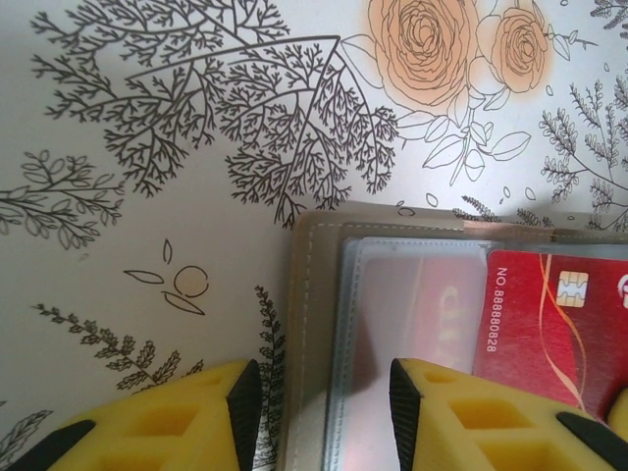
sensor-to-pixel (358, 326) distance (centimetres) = 10
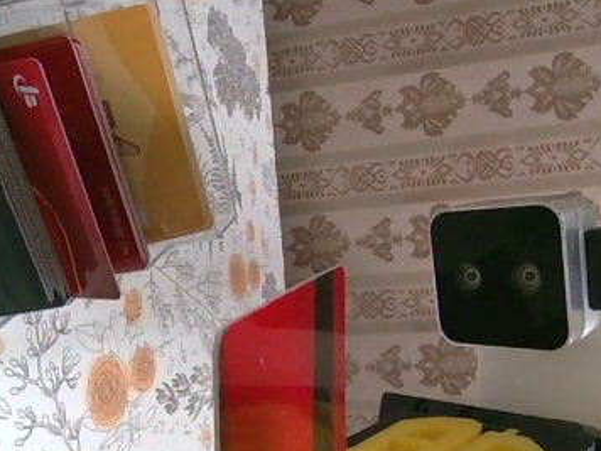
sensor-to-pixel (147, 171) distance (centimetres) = 25
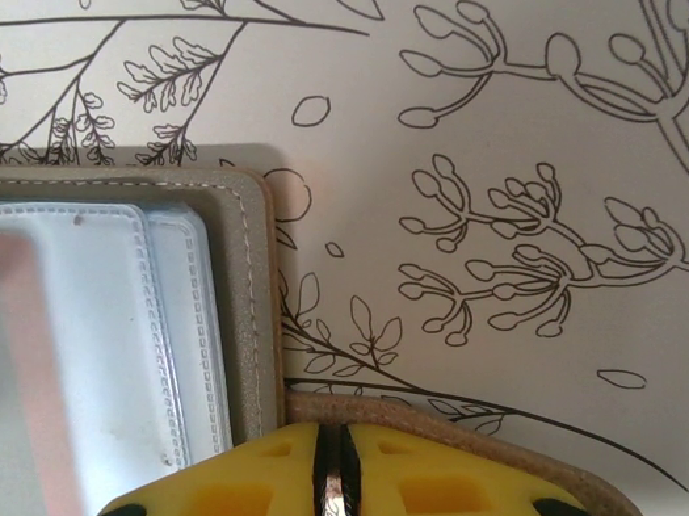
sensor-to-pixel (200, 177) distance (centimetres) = 8
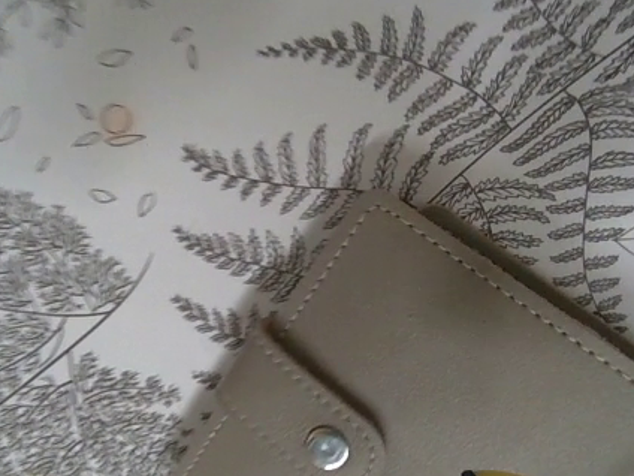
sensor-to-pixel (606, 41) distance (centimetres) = 12
